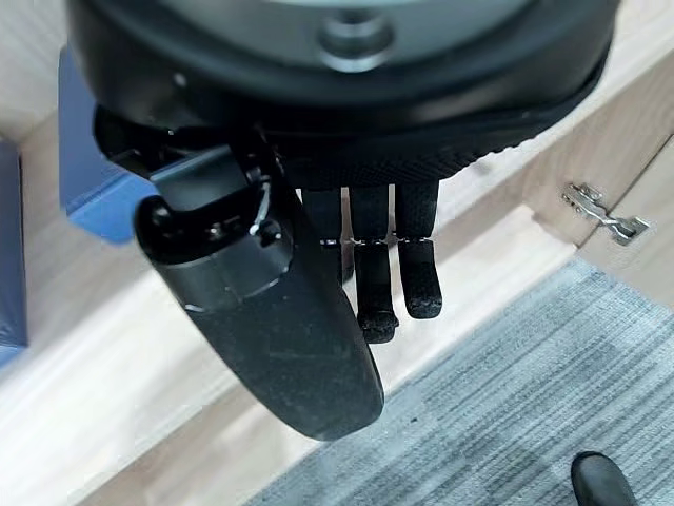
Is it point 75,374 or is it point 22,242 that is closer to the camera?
point 75,374

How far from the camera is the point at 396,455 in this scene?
1.820ft

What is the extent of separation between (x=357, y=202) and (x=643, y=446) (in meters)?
0.64

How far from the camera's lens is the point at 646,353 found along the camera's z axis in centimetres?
51.3

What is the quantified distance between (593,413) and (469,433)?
0.19 meters

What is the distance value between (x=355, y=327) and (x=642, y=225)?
45.3cm

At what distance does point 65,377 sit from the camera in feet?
0.66

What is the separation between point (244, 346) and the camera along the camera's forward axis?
0.216 ft

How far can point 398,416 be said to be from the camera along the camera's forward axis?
575 mm

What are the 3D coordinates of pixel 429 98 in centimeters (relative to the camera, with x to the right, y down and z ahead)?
(1.5, -2.7, 5.2)

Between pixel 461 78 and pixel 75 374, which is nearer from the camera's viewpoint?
pixel 461 78

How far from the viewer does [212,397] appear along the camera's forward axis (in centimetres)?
17.0

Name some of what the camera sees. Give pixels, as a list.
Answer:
- blue folder [90, 158]

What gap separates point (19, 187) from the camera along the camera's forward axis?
0.996ft

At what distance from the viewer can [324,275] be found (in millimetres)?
69

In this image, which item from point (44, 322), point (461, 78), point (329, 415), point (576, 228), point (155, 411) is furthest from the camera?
point (576, 228)

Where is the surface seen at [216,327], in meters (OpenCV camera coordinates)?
(-0.023, 0.012, 0.062)

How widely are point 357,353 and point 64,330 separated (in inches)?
9.19
